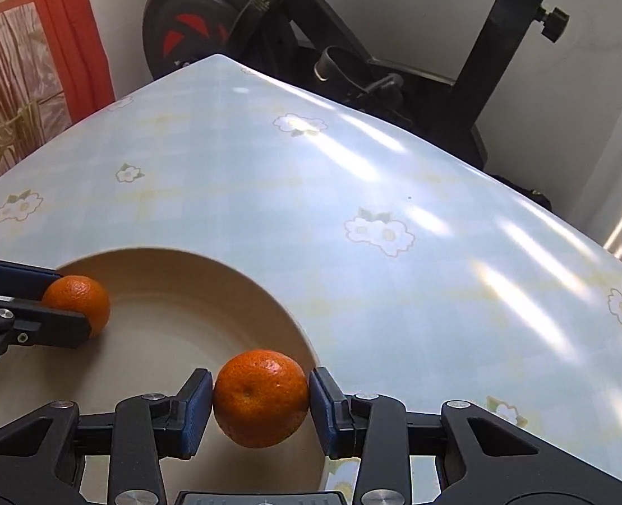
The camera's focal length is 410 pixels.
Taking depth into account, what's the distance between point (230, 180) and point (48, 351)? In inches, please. roughly 7.0 in
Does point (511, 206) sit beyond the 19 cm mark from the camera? yes
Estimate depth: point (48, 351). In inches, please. roughly 7.8 in
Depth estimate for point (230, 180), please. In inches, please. roughly 12.0 in
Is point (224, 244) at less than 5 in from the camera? no
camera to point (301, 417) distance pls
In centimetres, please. roughly 12.9 cm
